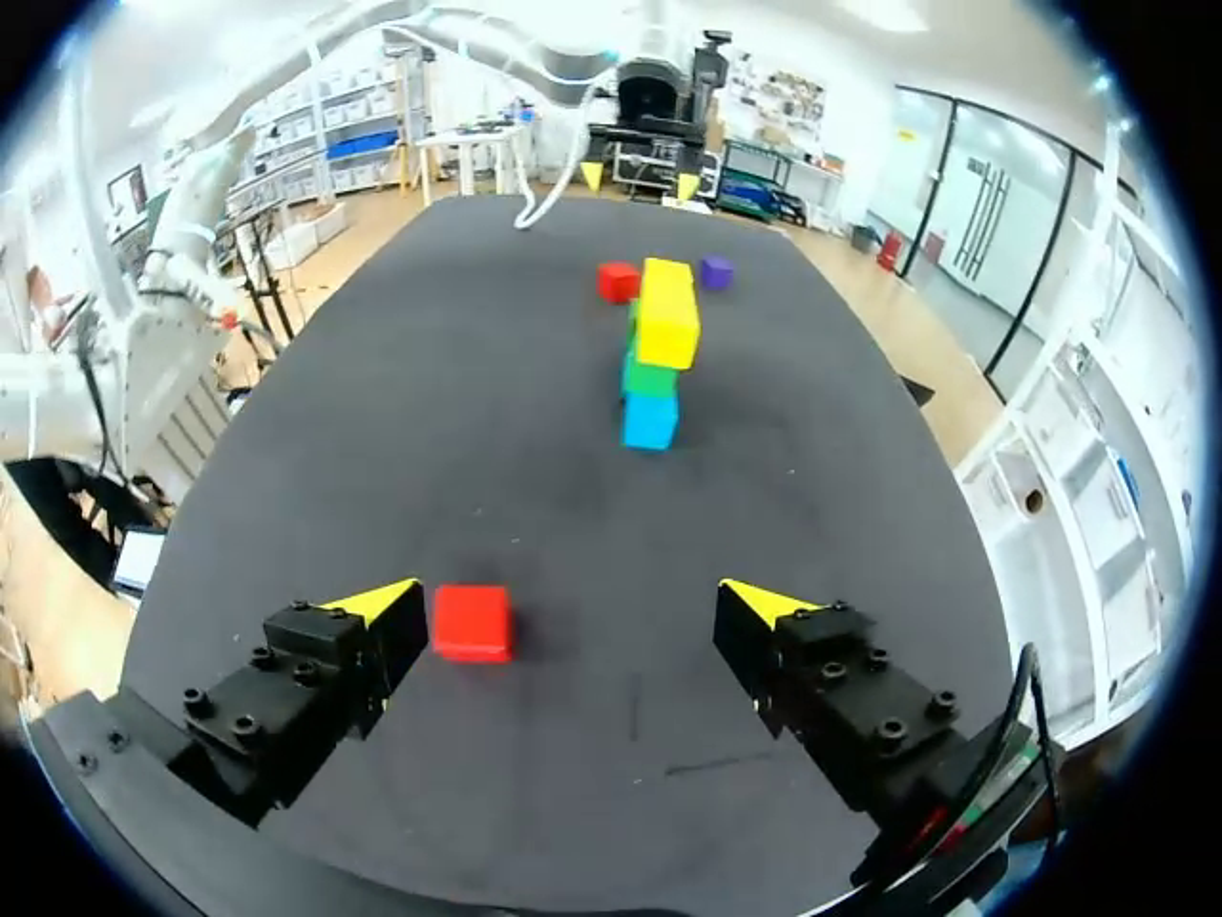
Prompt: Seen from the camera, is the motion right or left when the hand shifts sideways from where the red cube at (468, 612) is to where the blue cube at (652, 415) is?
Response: Right

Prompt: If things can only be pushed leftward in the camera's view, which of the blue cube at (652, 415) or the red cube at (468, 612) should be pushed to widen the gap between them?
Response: The red cube

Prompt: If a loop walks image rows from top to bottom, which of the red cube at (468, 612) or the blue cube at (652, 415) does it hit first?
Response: The blue cube

